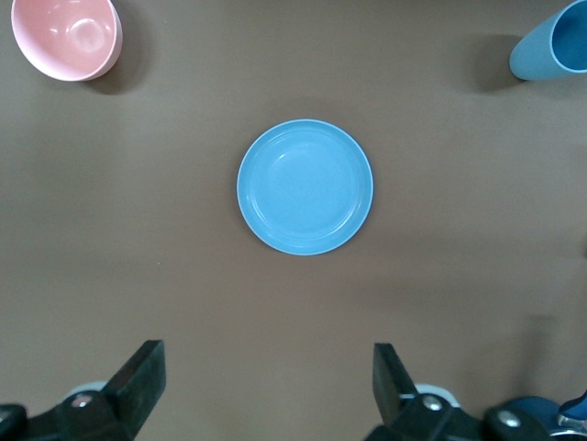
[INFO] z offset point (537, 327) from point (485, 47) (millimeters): 77
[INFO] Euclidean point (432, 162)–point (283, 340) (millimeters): 367
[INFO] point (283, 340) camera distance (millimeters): 588
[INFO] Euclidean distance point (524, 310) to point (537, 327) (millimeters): 38
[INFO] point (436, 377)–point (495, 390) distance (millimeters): 105
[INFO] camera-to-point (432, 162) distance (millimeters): 528
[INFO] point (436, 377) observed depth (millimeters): 593
